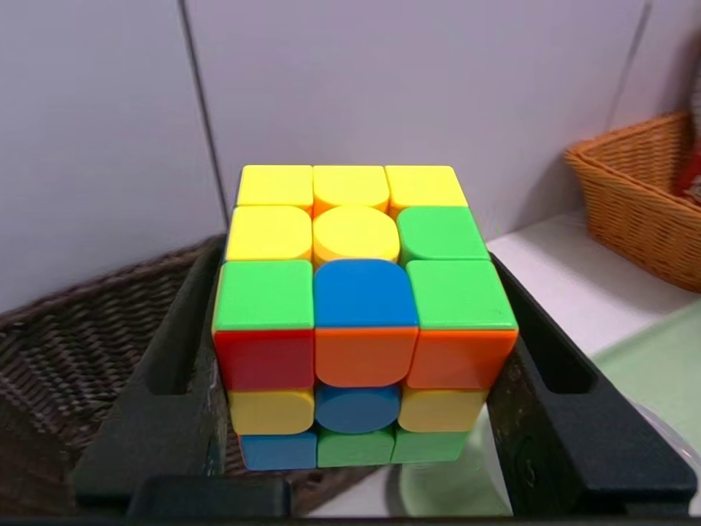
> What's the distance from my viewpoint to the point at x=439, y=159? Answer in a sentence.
The point at x=439, y=159 is at a depth of 408 millimeters.
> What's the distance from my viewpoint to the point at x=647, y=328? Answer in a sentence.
The point at x=647, y=328 is at a depth of 394 millimeters.
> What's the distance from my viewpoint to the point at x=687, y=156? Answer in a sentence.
The point at x=687, y=156 is at a depth of 569 millimeters.
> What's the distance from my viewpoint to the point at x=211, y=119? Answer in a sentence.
The point at x=211, y=119 is at a depth of 290 millimeters.
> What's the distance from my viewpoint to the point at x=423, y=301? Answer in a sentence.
The point at x=423, y=301 is at a depth of 95 millimeters.
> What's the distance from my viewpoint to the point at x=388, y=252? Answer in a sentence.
The point at x=388, y=252 is at a depth of 106 millimeters.
